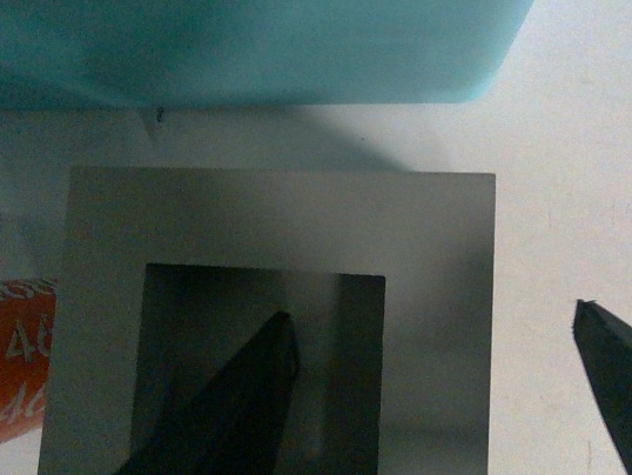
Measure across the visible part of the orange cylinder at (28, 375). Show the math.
Real size ≈ 4.4 cm
Endpoints: (28, 280), (28, 430)
Size in the image = 430 - 280 = 150 px
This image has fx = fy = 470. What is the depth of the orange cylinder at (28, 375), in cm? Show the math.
Depth = focal length · real size / size in the image = 470 · 4.4 / 150 = 13.8 cm
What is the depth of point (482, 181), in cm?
8.9
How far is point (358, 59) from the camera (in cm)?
13.4
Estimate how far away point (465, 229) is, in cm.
8.8
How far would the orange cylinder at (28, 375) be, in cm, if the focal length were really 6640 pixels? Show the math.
Depth = focal length · real size / size in the image = 6640 · 4.4 / 150 = 194.8 cm
